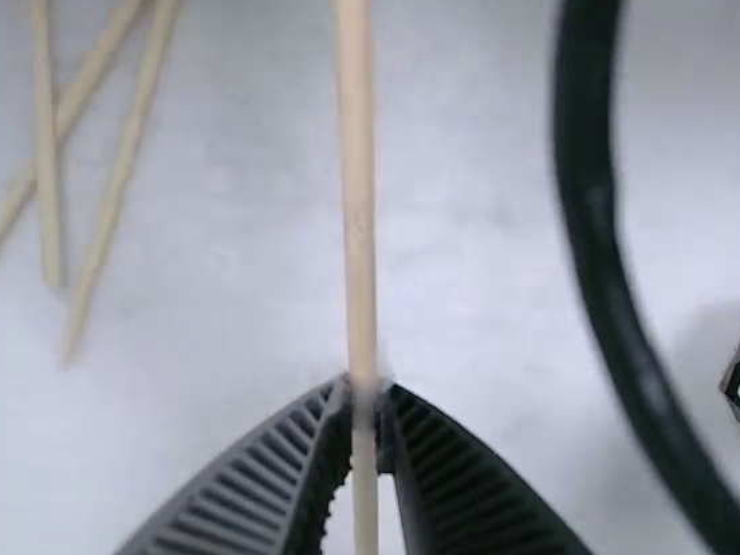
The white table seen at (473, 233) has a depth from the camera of 208 millimetres.
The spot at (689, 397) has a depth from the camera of 220 millimetres.
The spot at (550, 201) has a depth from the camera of 202 millimetres.
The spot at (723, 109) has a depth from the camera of 186 millimetres.
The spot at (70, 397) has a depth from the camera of 252 millimetres.
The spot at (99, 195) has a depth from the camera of 218 millimetres.
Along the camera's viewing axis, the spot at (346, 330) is 220 millimetres out.
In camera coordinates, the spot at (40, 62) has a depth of 205 millimetres.
